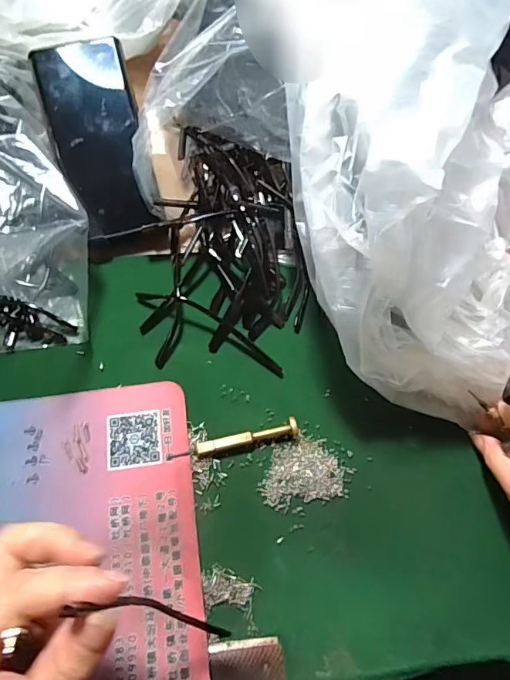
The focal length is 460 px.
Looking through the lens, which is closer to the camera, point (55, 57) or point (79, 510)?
point (79, 510)

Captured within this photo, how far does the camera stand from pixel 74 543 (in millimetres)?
203

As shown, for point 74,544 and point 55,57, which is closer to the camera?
point 74,544

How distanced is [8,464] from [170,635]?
0.158m

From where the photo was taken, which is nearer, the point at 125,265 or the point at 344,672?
the point at 344,672

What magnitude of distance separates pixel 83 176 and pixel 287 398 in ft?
0.821

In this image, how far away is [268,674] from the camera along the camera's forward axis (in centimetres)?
29.8

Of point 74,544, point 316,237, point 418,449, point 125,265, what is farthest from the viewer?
point 125,265

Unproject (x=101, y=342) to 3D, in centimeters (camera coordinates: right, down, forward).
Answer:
(-12.3, 0.2, 36.2)

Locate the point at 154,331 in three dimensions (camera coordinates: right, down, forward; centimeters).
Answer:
(-8.1, -0.7, 36.6)

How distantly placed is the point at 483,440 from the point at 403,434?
0.055 meters

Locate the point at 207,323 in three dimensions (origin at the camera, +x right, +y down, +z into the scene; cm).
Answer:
(-3.9, -1.4, 36.9)

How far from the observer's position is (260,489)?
33.4cm

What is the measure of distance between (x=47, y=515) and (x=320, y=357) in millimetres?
229

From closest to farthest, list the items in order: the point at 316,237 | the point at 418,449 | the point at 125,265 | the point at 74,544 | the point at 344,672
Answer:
the point at 74,544 < the point at 316,237 < the point at 344,672 < the point at 418,449 < the point at 125,265

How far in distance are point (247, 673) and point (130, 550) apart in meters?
0.104

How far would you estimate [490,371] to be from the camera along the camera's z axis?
0.308 metres

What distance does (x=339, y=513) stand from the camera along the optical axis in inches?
13.13

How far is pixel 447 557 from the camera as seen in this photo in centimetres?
32.9

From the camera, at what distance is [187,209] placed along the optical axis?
0.383 meters

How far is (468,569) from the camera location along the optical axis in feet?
1.075

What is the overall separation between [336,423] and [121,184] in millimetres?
262

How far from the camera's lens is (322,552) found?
32.6cm
